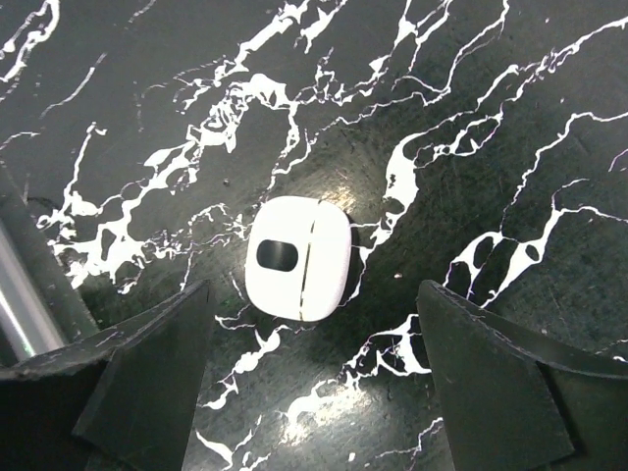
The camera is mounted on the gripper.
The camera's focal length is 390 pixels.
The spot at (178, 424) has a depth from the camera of 111 mm.
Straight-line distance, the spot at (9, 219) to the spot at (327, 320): 200 mm.
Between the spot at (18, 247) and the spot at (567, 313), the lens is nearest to the spot at (567, 313).
